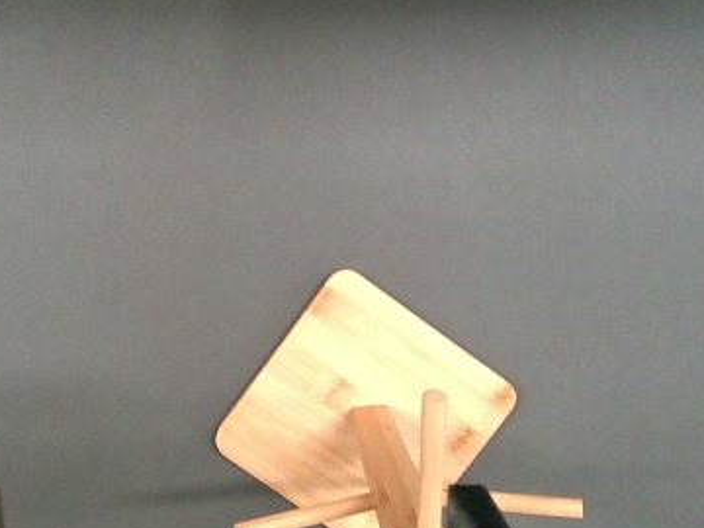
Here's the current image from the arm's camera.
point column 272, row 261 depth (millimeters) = 540
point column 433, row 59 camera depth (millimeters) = 540
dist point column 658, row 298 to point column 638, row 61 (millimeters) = 169
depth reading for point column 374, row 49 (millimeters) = 534
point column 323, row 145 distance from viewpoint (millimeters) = 537
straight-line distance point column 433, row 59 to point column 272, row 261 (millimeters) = 182
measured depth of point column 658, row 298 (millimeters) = 574
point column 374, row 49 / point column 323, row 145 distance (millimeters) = 76
